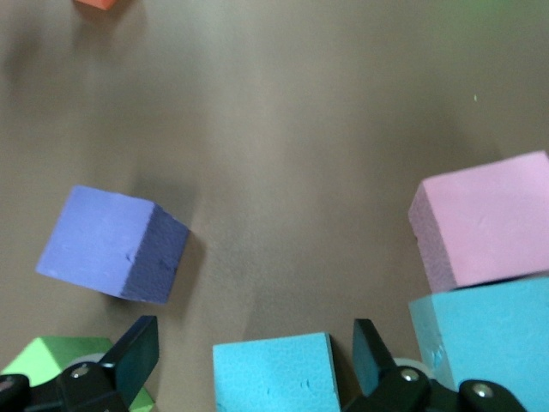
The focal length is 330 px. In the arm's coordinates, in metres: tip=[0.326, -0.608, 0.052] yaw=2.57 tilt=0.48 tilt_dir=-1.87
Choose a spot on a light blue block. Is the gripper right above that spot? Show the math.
Light blue block: pixel (274, 375)
Going straight down, the gripper lands at: (256, 335)
Error right in the picture: about 0.009 m
Error up in the picture: about -0.018 m
Picture right, in the arm's axes = (cos(yaw), sin(yaw)) = (cos(2.57), sin(2.57)) = (-0.841, 0.541)
Picture up, in the arm's axes = (-sin(yaw), cos(yaw)) = (-0.541, -0.841)
Move = error right * picture right + error up * picture up = 0.009 * (-0.841, 0.541) + (-0.018) * (-0.541, -0.841) = (0.002, 0.020) m
Goal = tip + move = (0.326, -0.608) + (0.002, 0.020) = (0.328, -0.588) m
Length of the move = sqrt(0.002^2 + 0.020^2) = 0.02010 m
Lined up (within 0.02 m)? 0.02010 >= 0.02, so no
